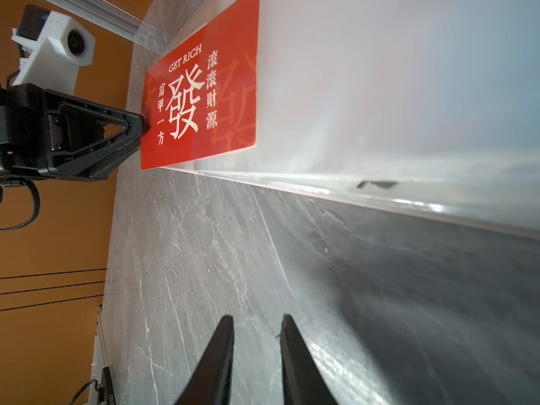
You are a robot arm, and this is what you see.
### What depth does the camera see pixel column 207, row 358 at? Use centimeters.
approximately 7.0 centimetres

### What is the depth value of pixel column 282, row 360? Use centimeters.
approximately 9.0 centimetres

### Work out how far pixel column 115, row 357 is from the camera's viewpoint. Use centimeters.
approximately 42.0 centimetres

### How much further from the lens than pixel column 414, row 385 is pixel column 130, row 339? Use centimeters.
approximately 27.4 centimetres

